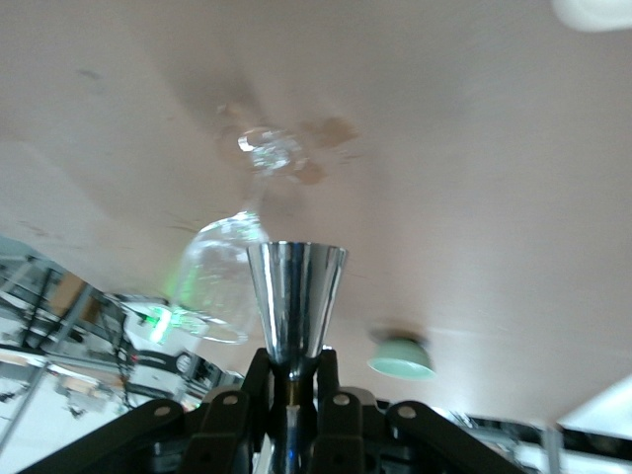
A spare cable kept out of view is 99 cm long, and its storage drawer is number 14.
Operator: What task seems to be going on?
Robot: Handling a shiny metal cup with a gripper
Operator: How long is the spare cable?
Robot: The spare cable is 99 cm long.
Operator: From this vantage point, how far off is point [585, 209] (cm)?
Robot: approximately 38.3 cm
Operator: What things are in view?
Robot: Gripper, metal cup, wine glass, pale green cup-like object, stained table, robot equipment
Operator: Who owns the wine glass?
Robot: I can't tell from the photo who owns the wine glass.
